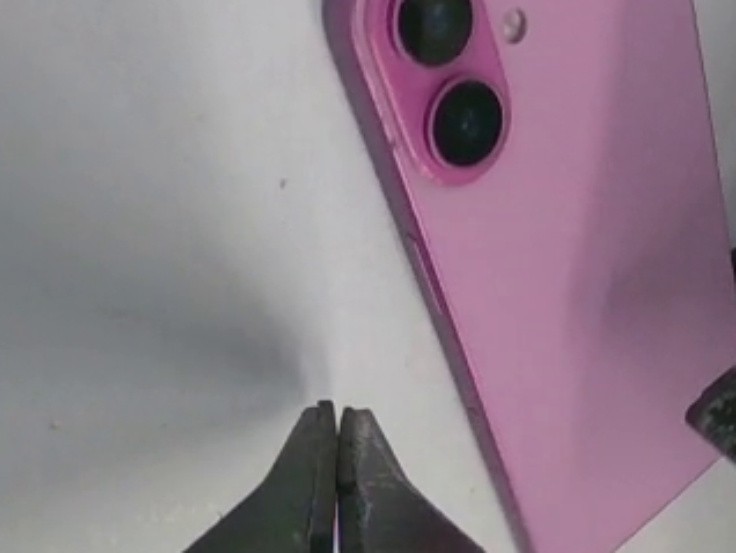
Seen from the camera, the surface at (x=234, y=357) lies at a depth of 14.5 cm.
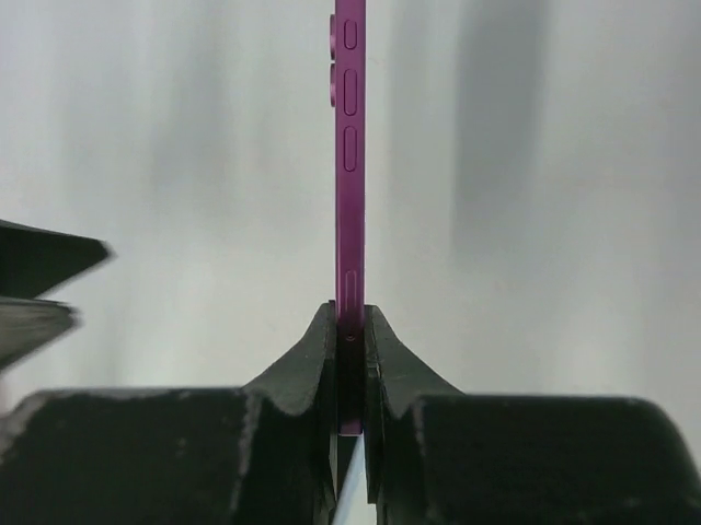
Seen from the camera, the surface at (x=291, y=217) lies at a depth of 34.4 cm.
